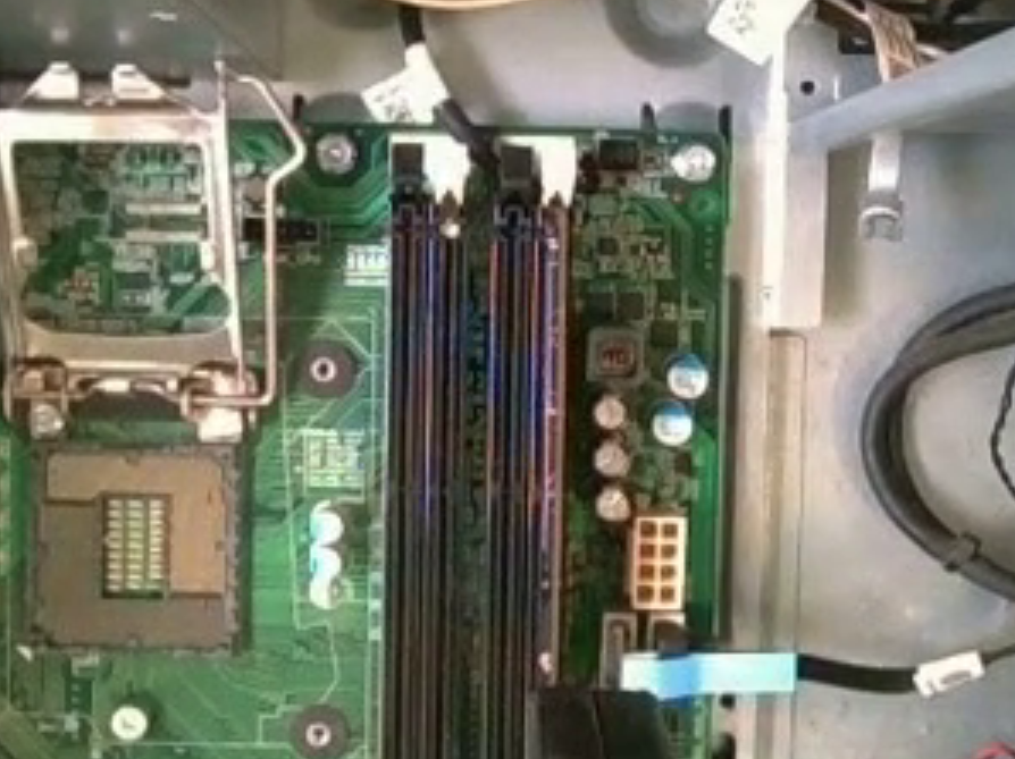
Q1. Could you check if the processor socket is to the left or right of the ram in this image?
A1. left

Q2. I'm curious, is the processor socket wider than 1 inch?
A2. yes

